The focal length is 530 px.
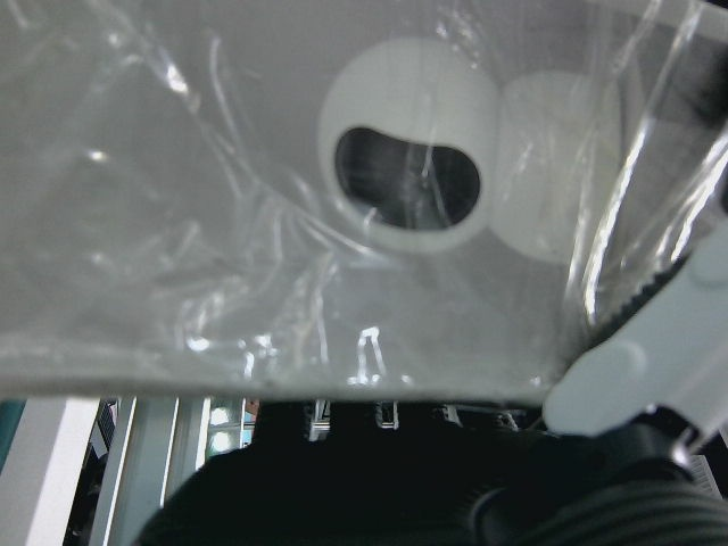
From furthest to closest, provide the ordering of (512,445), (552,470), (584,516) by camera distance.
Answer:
(512,445) → (552,470) → (584,516)

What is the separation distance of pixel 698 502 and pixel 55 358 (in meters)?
0.22

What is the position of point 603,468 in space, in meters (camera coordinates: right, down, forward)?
(0.071, 0.057, 0.158)

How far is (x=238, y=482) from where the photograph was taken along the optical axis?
6.80 inches

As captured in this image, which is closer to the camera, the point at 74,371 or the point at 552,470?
the point at 552,470

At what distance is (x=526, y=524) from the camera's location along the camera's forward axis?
15.0 centimetres

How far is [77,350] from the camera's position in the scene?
200 mm

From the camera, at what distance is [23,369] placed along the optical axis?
194mm

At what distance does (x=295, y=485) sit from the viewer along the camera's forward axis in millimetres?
171

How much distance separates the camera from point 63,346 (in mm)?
200

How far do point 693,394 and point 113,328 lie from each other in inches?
8.03

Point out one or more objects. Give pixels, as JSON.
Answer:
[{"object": "film-covered box", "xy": [286, 205]}]

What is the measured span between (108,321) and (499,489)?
0.15 metres

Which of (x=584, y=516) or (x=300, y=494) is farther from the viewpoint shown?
(x=300, y=494)

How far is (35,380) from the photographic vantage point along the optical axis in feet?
0.64

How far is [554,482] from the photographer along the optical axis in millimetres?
160

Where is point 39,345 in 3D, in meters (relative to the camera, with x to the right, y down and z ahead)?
(-0.123, 0.026, 0.199)

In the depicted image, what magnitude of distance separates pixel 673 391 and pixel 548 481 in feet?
0.16
